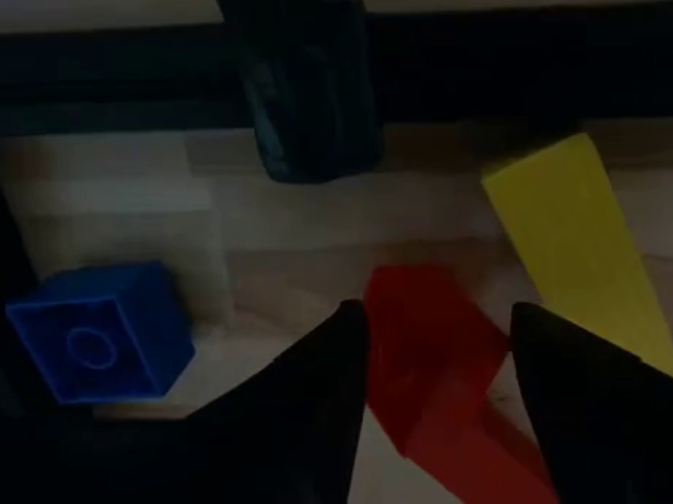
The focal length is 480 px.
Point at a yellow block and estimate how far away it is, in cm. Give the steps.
Position in the image: (584, 254)
Opposite edges: (539, 296), (639, 253)
Size in pixels = sqrt((639 - 539)**2 + (296 - 253)**2) = 109 px
True size ~ 2.3 cm
Distance from the camera = focal length * true size / size in pixels = 480 * 2.3 / 109 = 10.1 cm
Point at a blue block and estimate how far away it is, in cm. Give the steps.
Position in the image: (96, 335)
Opposite edges: (94, 266), (107, 403)
Size in pixels = sqrt((107 - 94)**2 + (403 - 266)**2) = 138 px
True size ~ 3.7 cm
Distance from the camera = focal length * true size / size in pixels = 480 * 3.7 / 138 = 12.9 cm
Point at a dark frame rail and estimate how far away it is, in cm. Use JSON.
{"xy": [545, 49], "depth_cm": 8.7}
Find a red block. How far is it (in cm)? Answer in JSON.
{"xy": [420, 360], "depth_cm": 12.3}
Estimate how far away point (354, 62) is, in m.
0.081
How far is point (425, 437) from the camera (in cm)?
13.0
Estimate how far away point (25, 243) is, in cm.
13.5
